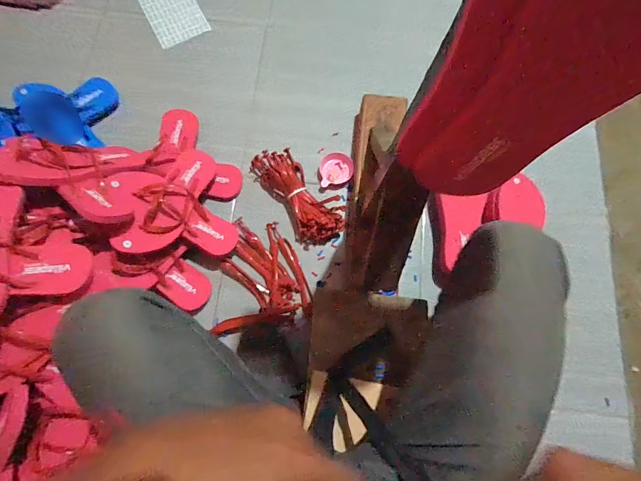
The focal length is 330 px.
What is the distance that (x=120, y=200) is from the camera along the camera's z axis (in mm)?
541

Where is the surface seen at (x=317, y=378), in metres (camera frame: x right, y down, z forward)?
(-0.005, 0.215, 0.509)

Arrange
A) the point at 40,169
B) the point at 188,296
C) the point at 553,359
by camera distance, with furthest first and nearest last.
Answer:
the point at 188,296 → the point at 40,169 → the point at 553,359

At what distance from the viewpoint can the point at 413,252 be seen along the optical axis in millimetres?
669

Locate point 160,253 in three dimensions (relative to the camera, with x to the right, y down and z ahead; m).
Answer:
(-0.290, 0.024, 0.591)

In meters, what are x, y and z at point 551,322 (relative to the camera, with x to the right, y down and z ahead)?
(0.266, 0.094, 0.376)

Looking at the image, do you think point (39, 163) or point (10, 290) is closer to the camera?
point (10, 290)

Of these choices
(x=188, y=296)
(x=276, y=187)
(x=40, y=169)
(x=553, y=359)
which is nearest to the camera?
(x=553, y=359)

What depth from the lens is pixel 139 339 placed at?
1.002 ft

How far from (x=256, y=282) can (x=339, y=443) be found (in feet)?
1.017

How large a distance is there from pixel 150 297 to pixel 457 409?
36.9 cm

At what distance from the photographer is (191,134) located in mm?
692

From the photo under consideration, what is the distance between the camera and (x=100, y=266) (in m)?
0.508

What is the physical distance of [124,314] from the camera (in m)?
0.306

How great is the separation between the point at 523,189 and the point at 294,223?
1.492 ft

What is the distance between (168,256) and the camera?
1.968 feet

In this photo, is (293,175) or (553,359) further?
(293,175)

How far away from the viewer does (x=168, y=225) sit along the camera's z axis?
0.576 meters

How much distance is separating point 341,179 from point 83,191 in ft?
1.502

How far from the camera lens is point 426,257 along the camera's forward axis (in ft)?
2.197

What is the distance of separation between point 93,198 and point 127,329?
12.04 inches

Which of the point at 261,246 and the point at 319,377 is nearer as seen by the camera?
the point at 319,377

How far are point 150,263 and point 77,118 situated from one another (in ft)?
1.213
